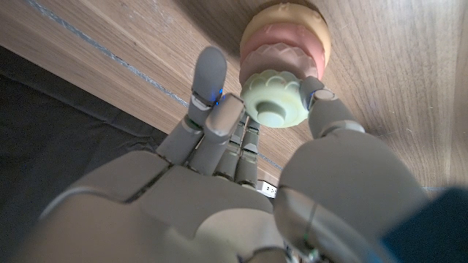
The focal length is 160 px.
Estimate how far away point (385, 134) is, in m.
0.251
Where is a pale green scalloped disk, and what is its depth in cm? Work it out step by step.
Position in the image: (270, 95)
Endpoints: (266, 70), (280, 127)
Apparent size = sqrt((280 - 266)^2 + (127 - 70)^2) = 59 px
True size: about 4.4 cm
Depth = focal length * true size / apparent size = 160 * 4.4 / 59 = 11.9 cm
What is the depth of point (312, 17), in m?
0.133
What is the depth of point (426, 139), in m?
0.236
